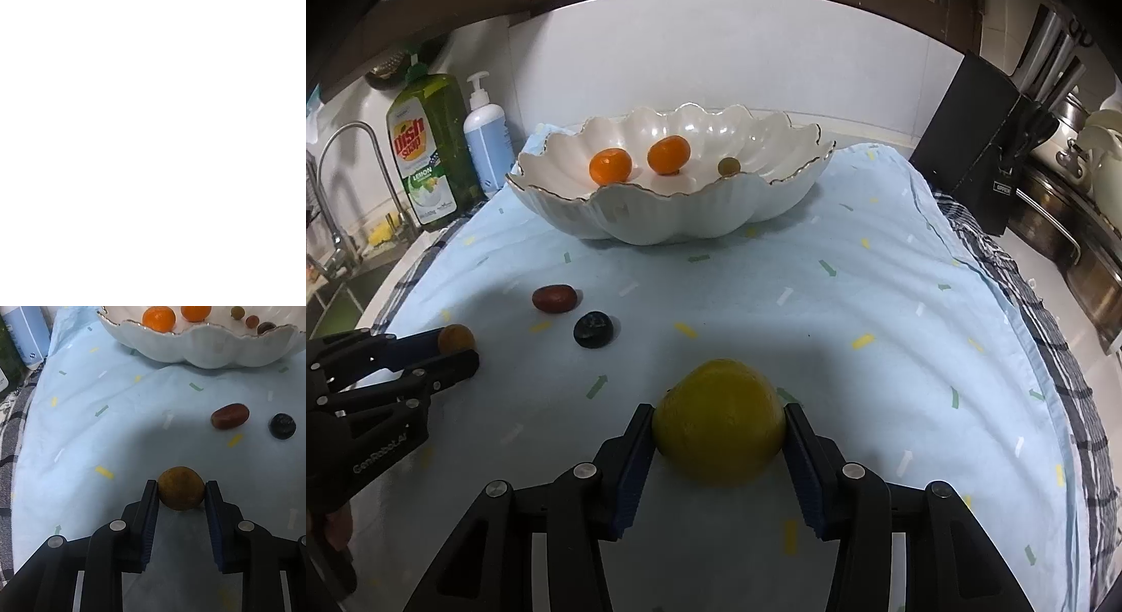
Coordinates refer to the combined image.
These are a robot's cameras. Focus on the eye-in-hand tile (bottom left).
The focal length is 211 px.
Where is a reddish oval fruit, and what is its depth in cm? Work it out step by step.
Position in the image: (230, 415)
Edges: (225, 405), (234, 428)
Apparent size = sqrt((234 - 225)^2 + (428 - 405)^2) = 25 px
Real size ≈ 1.9 cm
Distance = focal length * real size / apparent size = 211 * 1.9 / 25 = 16.0 cm
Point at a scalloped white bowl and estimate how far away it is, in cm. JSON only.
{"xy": [218, 350], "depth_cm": 15.6}
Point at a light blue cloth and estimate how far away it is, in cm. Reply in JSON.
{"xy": [115, 439], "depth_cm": 16.0}
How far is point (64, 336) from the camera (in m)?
0.27
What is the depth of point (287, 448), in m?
0.15
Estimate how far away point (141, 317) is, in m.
0.28
